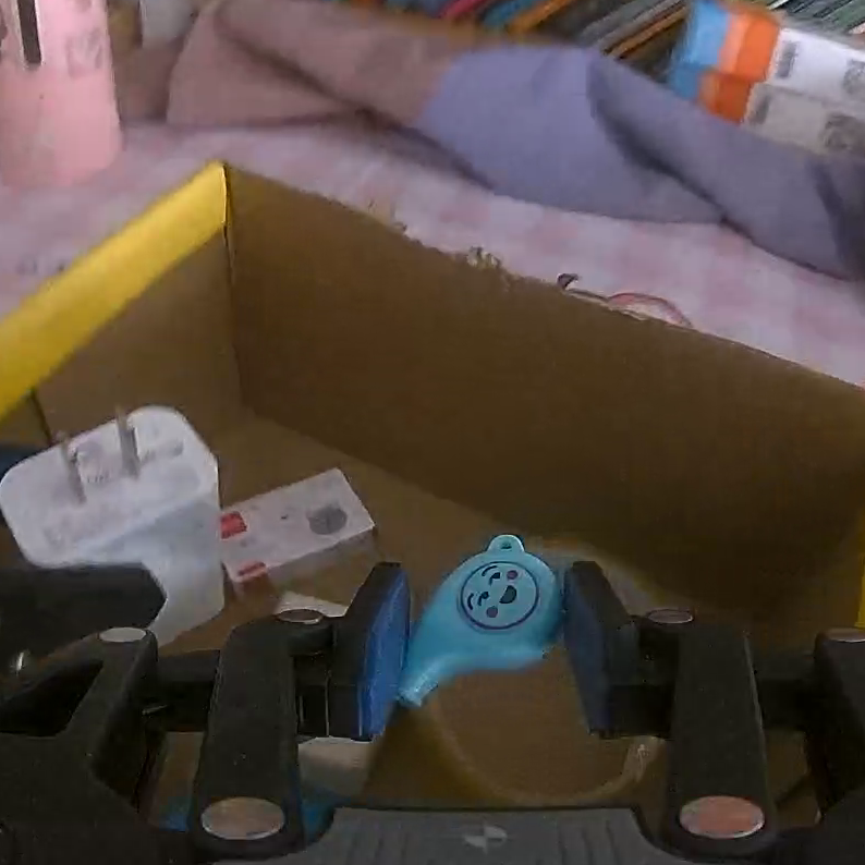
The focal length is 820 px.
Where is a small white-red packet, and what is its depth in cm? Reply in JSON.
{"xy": [296, 525], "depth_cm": 27.9}
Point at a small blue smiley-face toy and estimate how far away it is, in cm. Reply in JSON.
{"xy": [492, 618], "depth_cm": 13.0}
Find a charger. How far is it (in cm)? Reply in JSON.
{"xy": [122, 503], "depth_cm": 14.5}
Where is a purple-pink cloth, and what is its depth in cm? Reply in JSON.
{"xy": [618, 133], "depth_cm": 48.3}
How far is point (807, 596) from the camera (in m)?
0.233
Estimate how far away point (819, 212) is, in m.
0.469
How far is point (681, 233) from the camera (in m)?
0.478
